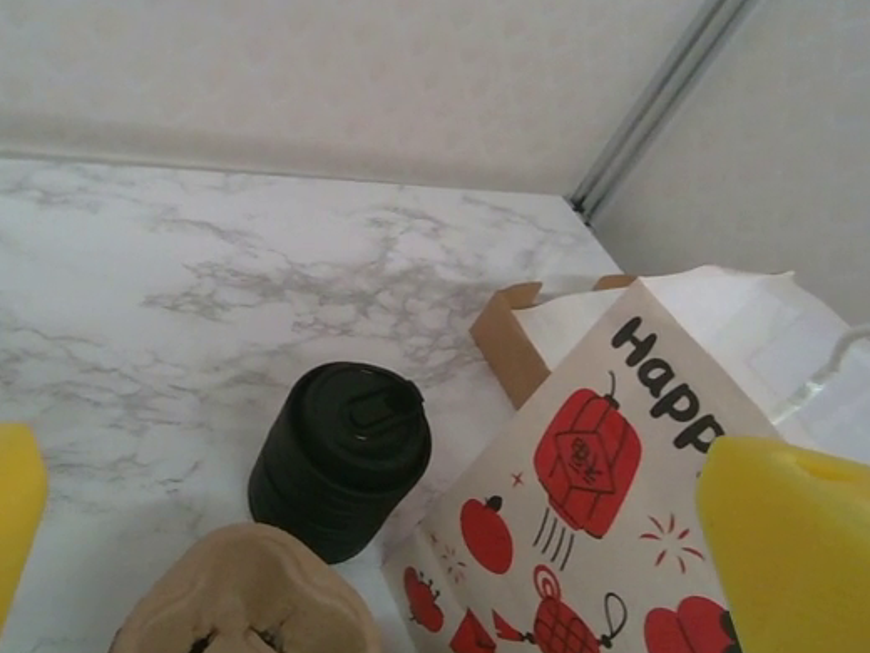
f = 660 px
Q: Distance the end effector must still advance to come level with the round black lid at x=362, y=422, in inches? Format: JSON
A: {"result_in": 8.0}
